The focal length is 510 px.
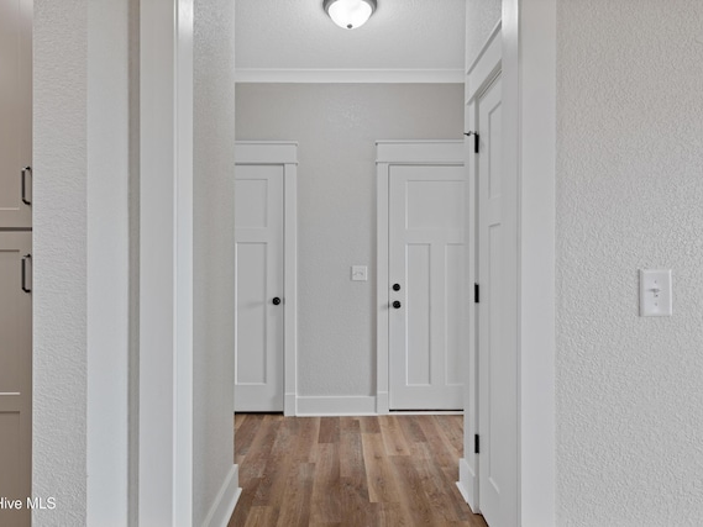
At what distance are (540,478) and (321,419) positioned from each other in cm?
265

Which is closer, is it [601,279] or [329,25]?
[601,279]

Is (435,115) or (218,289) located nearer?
(218,289)

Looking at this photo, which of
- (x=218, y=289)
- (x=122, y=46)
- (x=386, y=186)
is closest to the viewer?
(x=122, y=46)

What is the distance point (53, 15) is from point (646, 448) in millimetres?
1688

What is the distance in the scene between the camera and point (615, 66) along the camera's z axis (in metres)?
1.26

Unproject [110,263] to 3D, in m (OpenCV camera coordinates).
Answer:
(-0.56, 0.00, 1.17)

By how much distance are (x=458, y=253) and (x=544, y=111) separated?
266 cm

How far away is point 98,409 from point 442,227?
306 centimetres

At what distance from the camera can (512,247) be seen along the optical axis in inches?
49.9

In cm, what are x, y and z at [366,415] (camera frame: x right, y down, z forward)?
(11, 113, 379)

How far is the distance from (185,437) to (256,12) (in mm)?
2539

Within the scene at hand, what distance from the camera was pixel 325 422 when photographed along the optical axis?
3614 mm

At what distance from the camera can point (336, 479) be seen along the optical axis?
2567 mm

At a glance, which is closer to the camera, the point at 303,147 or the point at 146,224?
the point at 146,224

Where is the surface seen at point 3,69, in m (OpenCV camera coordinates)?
(-0.90, -0.50, 1.29)

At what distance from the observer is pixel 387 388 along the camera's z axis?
150 inches

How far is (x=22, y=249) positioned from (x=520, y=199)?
1263mm

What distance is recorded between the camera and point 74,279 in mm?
1073

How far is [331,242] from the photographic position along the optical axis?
3.81 meters

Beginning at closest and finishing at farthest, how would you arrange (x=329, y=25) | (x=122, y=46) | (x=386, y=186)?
(x=122, y=46) → (x=329, y=25) → (x=386, y=186)

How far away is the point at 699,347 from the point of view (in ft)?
4.15

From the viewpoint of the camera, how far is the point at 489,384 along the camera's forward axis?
2061 millimetres
